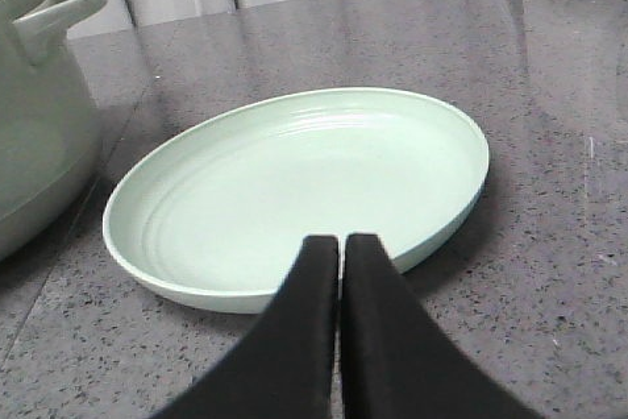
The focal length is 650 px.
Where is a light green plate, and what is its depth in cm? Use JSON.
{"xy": [208, 219], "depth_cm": 35.2}
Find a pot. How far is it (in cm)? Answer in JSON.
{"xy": [9, 123], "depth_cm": 32.9}
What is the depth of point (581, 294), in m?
0.267
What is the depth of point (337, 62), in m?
0.570
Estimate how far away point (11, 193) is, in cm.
32.9
